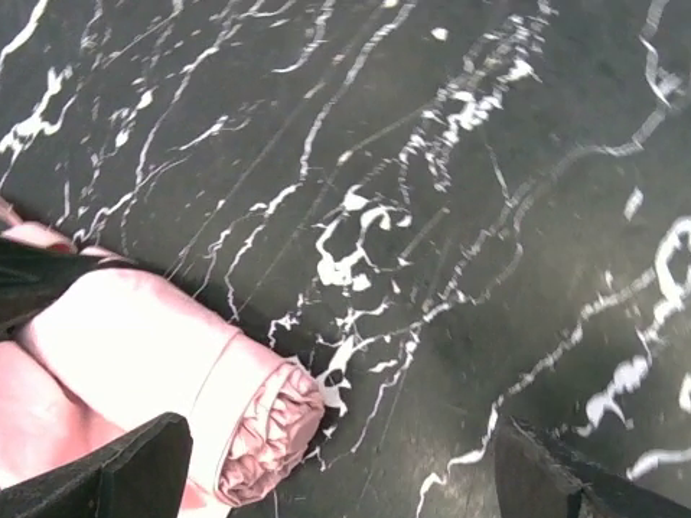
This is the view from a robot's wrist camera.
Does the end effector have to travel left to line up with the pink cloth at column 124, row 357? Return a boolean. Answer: True
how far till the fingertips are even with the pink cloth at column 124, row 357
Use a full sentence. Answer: Only counting the approach direction, the pink cloth at column 124, row 357 is forward of the fingertip plane by 6.8 centimeters.
